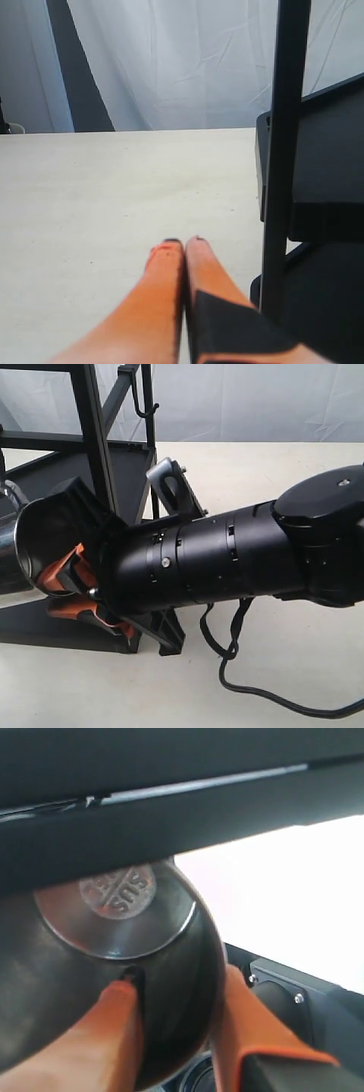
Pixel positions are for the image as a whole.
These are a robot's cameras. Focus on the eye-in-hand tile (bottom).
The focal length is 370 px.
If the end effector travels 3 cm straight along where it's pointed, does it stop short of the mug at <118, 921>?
Yes.
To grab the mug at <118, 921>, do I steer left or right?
Left.
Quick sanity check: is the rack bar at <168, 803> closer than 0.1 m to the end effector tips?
Yes.
